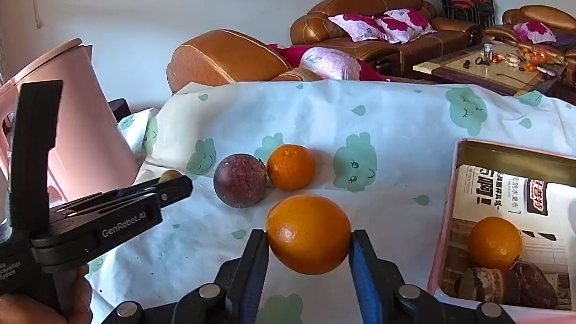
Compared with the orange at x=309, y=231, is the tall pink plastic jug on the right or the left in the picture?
left

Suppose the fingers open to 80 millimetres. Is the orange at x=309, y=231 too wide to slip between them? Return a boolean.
false

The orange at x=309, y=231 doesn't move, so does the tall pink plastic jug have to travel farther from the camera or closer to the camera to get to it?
closer

